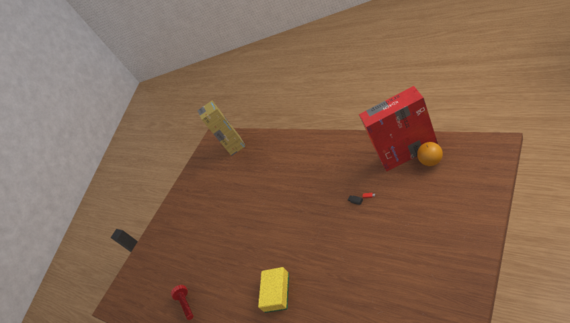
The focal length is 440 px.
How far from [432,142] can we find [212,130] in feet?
2.465

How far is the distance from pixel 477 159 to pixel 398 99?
26.9cm

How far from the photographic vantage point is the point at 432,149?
118.4cm

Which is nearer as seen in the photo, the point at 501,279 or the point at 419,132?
the point at 419,132

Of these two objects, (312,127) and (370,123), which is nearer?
(370,123)

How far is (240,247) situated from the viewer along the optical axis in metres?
1.346

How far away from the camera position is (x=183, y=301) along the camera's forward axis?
1272 millimetres

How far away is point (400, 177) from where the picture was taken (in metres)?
1.246

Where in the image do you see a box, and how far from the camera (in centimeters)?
[398, 127], 117.5 centimeters

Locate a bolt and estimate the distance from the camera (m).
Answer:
(181, 297), 1.284 m

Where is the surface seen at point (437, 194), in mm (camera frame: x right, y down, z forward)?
(403, 88, 1159)

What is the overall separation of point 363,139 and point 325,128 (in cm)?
148.4

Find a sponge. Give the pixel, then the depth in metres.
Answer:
[273, 290], 1.152 metres

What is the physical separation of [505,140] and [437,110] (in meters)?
1.428

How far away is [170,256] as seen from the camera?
4.788ft

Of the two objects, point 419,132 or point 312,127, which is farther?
point 312,127

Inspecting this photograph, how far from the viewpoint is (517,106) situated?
2.319 meters

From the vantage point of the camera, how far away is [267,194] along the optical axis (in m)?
1.437

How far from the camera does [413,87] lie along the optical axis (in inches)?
45.81

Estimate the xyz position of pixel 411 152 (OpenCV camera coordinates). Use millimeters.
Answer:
(362, -26, 1249)
